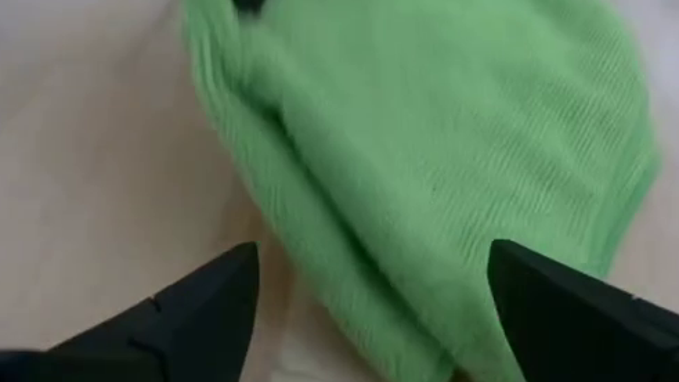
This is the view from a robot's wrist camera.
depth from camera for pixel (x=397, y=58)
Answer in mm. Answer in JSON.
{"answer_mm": 169}

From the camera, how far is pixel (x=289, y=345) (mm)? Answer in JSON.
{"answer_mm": 115}

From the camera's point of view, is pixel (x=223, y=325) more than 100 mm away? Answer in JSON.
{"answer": false}

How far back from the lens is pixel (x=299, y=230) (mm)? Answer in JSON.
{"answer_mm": 108}

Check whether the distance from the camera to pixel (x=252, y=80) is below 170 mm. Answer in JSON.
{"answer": true}

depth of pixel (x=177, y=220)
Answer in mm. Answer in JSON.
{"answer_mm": 126}

